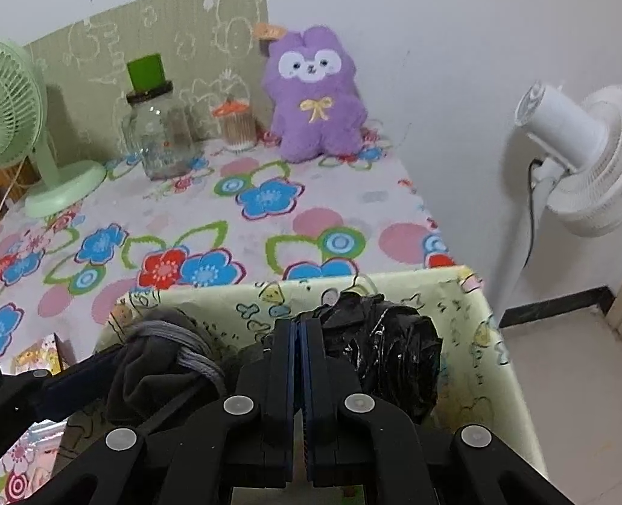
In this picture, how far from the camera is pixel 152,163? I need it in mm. 509 mm
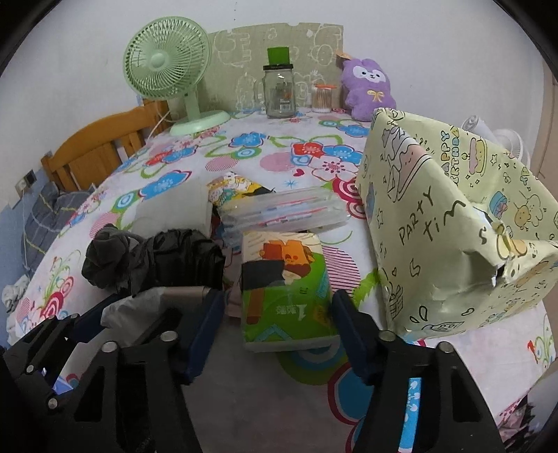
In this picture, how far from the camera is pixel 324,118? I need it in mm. 453 mm
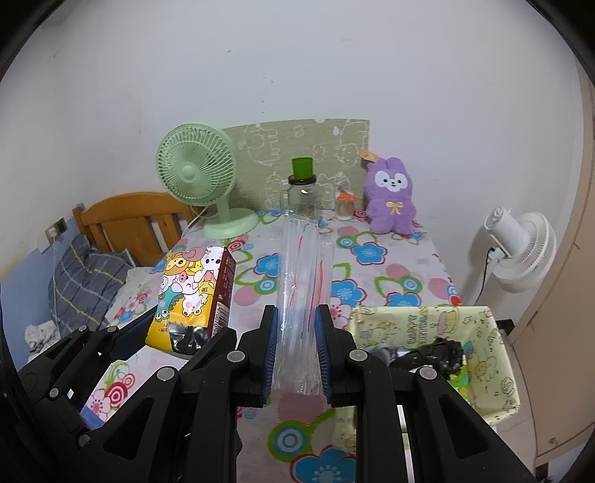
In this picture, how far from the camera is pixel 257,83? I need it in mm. 517 mm
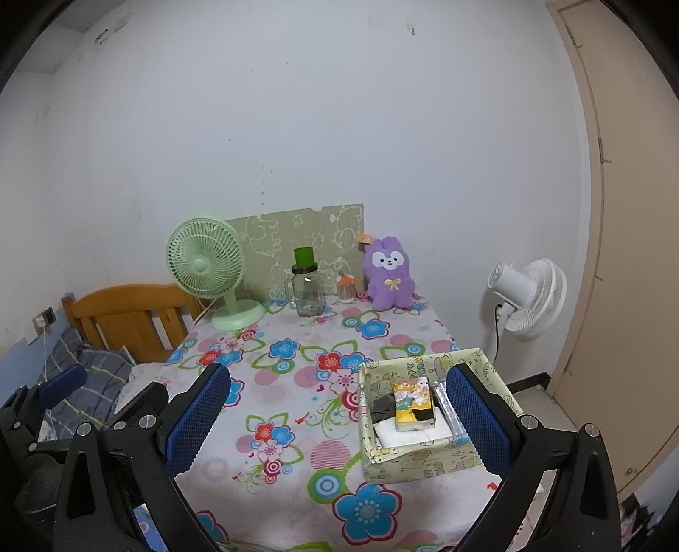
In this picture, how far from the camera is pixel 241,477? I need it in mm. 289 mm
